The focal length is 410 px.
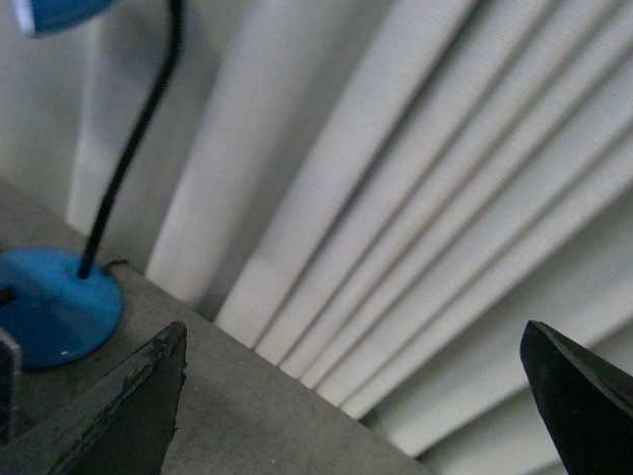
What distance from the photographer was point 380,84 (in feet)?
0.94

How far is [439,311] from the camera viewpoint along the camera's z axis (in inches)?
14.46

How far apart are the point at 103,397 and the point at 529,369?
95mm

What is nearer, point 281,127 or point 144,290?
point 281,127

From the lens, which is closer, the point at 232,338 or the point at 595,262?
the point at 595,262

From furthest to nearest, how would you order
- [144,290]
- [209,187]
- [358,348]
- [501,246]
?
[144,290] > [358,348] > [209,187] > [501,246]

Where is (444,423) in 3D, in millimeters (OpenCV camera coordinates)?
(141, 205, 443)

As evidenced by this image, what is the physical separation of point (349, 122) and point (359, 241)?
0.332ft

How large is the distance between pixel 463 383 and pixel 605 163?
25.3 centimetres

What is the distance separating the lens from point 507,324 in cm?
38.0

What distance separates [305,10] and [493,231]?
0.21 m

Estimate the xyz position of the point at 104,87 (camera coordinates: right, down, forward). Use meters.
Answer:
(-0.197, -0.139, 0.378)

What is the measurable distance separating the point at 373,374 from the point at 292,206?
20.7cm

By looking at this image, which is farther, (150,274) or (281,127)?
(150,274)

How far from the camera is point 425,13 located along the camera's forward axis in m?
0.26

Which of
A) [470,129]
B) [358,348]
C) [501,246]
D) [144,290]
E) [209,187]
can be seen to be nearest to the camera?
[470,129]

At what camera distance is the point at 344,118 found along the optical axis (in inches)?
12.41

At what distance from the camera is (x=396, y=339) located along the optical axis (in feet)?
1.31

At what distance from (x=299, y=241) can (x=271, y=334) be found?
13.9 centimetres

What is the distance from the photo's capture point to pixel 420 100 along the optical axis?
0.941 ft

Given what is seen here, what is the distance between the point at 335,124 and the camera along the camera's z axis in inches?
12.70

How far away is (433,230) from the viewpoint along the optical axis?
330mm

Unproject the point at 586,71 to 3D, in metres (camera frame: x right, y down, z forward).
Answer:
(0.164, -0.101, 0.246)
